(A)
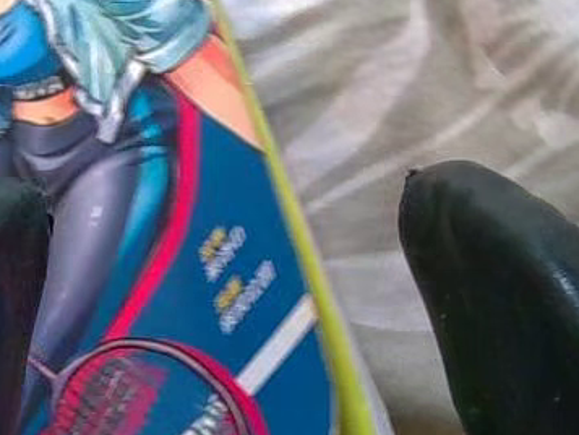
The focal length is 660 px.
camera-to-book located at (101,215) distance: 14.4 centimeters.
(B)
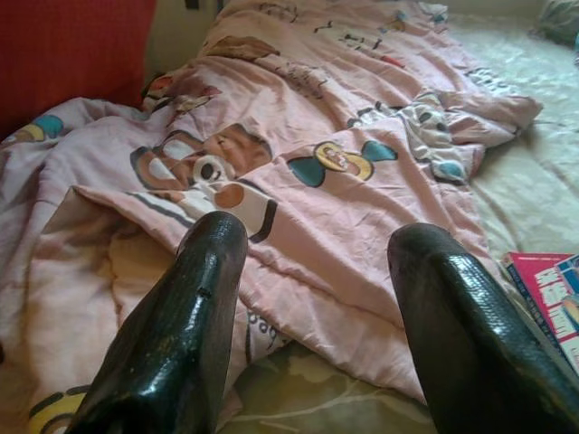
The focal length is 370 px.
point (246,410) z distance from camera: 28.6 centimeters.
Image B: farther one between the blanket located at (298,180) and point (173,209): The blanket located at (298,180).
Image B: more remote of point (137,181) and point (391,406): Point (137,181).
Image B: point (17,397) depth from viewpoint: 21.2 centimeters.
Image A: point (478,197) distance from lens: 8.3 centimeters.
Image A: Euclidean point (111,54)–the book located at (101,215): 4.0 centimeters.
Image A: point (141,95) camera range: 15.1 centimeters.
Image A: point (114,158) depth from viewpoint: 14.8 centimeters.
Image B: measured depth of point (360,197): 41.4 centimeters.
